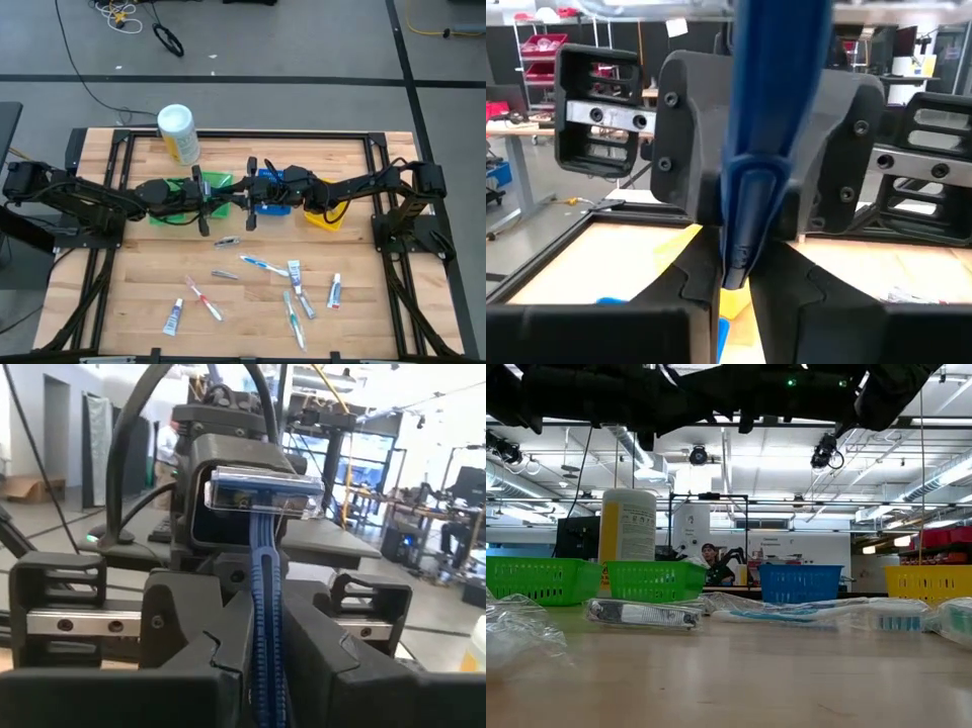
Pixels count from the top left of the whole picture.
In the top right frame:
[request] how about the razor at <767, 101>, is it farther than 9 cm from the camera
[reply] no
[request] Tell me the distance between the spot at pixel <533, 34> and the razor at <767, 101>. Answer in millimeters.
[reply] around 5515 mm
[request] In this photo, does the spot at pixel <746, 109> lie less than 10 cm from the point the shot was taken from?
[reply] yes
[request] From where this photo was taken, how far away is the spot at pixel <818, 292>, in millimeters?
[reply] around 63 mm
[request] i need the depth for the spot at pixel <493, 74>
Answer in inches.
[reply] around 176.0 in
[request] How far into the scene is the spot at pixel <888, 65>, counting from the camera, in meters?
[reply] around 3.558 m
